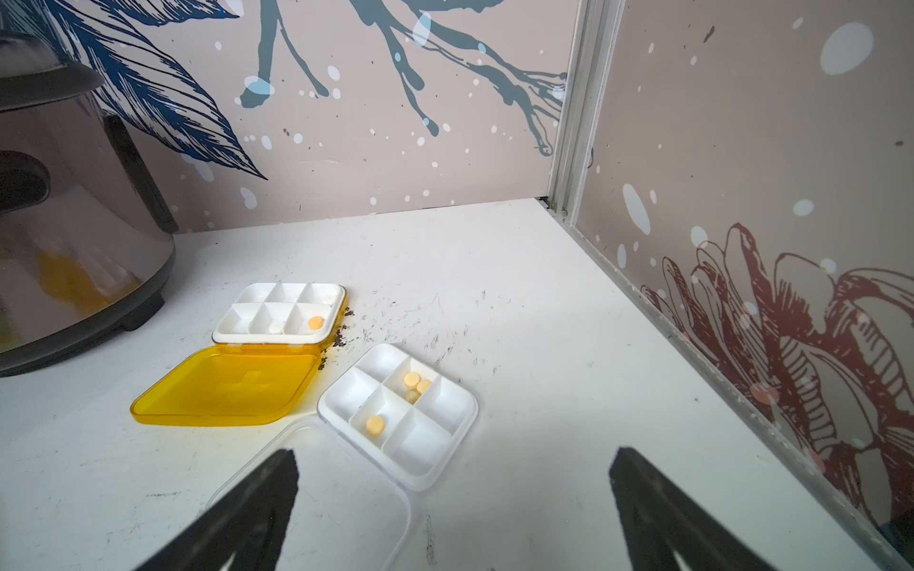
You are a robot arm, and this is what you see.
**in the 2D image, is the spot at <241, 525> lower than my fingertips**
Yes.

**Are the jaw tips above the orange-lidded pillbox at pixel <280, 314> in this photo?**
No.

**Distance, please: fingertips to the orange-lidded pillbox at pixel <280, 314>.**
23.1 cm.

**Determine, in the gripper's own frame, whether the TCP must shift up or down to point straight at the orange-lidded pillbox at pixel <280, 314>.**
Down.

